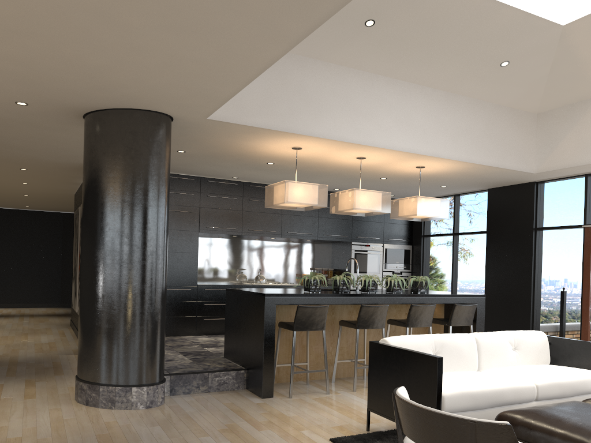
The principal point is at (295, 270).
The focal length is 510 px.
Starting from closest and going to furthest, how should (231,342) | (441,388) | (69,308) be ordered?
(441,388), (231,342), (69,308)

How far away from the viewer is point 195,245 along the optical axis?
8.00 m

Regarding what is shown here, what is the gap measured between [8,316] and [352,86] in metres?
10.2

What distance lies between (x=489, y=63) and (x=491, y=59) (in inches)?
2.7

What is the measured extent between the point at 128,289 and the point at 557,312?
594cm

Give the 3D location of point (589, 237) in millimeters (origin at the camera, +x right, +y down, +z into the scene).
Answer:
(3940, -442, 6827)

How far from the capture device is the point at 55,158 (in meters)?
6.95

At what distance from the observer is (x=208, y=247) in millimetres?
8793

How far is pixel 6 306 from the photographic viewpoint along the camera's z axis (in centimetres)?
1397

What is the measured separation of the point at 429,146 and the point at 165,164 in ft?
10.4

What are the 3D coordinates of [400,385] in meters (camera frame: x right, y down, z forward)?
(0.80, 0.87, 3.86)

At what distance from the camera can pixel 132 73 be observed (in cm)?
376

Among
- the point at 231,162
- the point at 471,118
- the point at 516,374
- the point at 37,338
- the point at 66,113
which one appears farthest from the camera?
the point at 37,338

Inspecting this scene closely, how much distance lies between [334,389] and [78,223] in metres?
5.96

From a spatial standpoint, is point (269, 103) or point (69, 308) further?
point (69, 308)

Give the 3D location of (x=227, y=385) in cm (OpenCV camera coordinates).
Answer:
(-73, 123, 544)

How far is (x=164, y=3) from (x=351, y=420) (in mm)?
3497

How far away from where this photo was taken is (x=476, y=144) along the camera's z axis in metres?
6.49

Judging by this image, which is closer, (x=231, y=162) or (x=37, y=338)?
(x=231, y=162)

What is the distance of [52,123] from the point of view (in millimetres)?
5185

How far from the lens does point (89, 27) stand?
3052 millimetres

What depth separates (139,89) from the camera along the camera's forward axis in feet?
13.4
